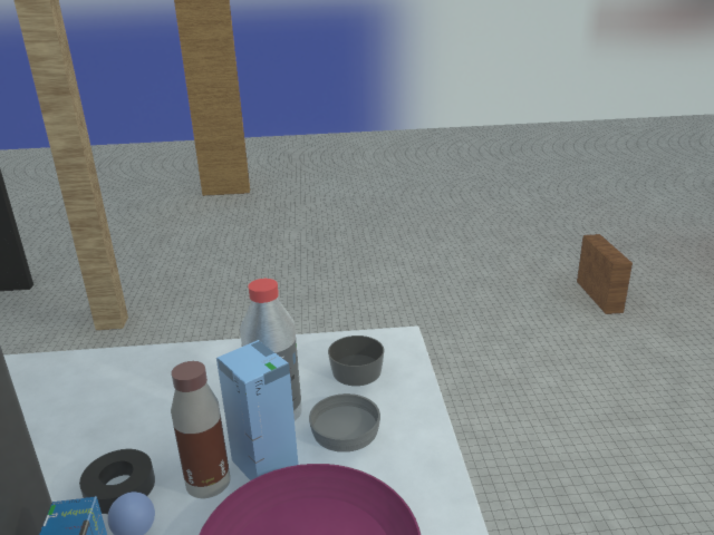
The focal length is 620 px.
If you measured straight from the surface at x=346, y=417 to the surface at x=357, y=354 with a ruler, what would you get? About 4.9 inches
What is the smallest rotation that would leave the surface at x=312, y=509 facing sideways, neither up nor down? About 90°
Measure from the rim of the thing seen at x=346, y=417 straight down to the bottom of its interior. About 0.6 inches
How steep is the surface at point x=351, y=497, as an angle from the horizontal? About 32°
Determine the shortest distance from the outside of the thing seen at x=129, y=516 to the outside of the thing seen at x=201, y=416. About 1.5 inches
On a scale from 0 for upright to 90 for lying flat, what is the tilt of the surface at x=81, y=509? About 90°
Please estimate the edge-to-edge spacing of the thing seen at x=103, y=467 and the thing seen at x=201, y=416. About 1.2 inches
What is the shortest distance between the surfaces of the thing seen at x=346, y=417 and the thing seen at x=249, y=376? About 1.3 inches
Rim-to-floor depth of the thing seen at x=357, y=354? About 1.0 inches
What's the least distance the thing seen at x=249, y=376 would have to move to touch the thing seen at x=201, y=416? About 0.4 inches
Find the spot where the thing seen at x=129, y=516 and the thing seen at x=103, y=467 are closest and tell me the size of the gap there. About 0.4 inches
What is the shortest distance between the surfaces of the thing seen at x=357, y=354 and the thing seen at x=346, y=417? About 1.4 inches
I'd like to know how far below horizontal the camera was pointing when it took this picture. About 26°
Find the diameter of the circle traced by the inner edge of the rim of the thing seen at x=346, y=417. About 2.8 inches
